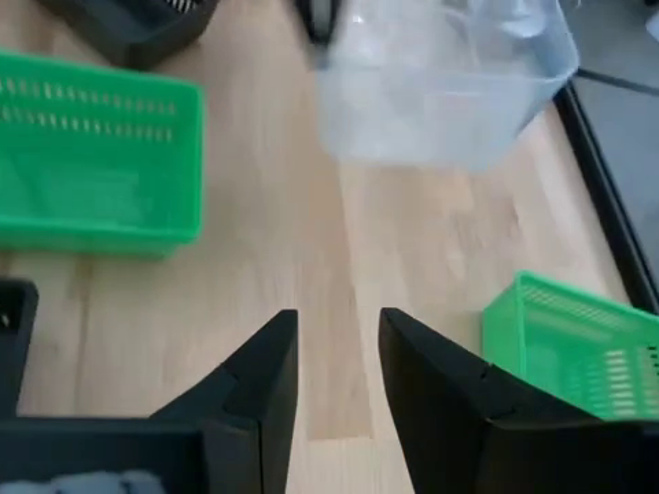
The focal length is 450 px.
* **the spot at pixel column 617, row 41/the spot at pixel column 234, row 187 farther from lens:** spot at pixel column 617, row 41
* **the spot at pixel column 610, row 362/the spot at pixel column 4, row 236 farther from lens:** spot at pixel column 610, row 362
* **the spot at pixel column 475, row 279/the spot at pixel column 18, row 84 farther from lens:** spot at pixel column 475, row 279
